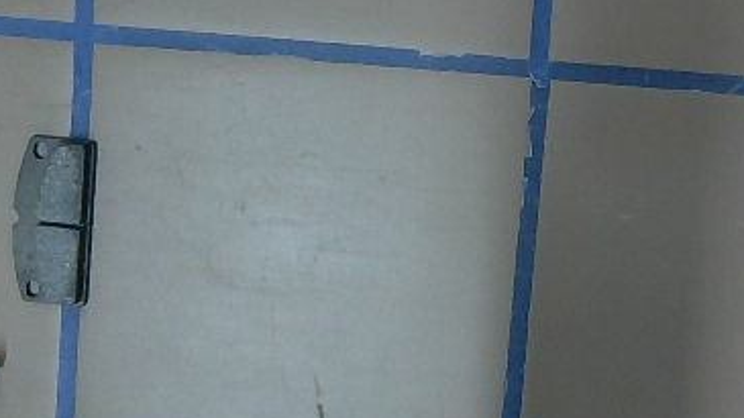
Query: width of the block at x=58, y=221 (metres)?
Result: 0.042 m.
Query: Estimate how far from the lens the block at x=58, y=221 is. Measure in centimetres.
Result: 49.8 cm.
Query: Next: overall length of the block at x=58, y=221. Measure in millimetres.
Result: 88 mm.
